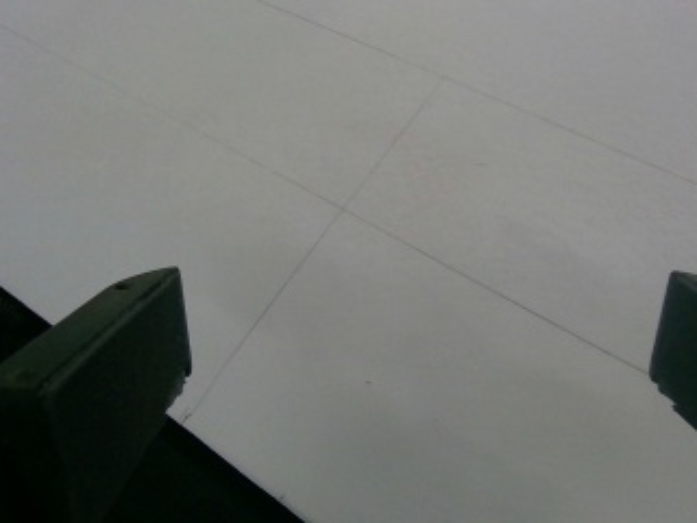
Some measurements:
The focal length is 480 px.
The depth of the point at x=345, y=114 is 23.8cm.
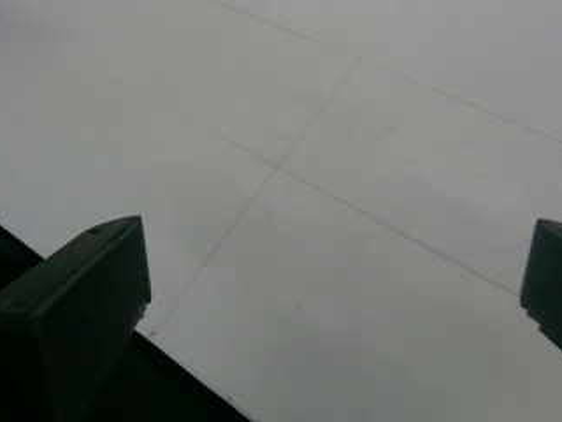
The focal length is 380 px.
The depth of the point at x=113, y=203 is 21.6cm.
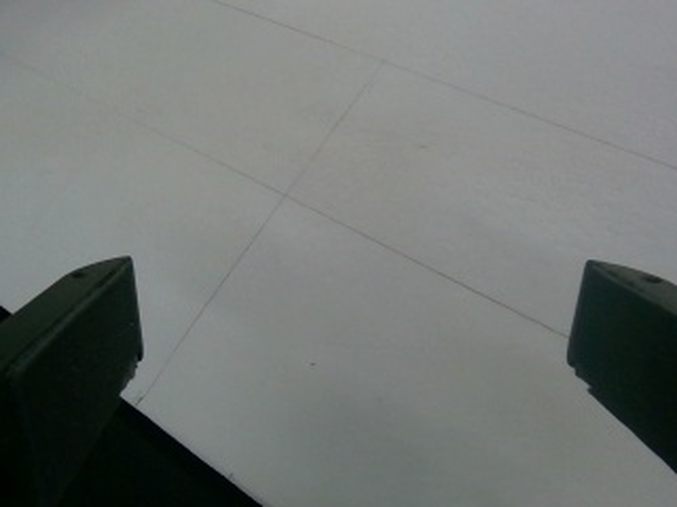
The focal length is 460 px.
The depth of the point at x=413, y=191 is 20.9cm.
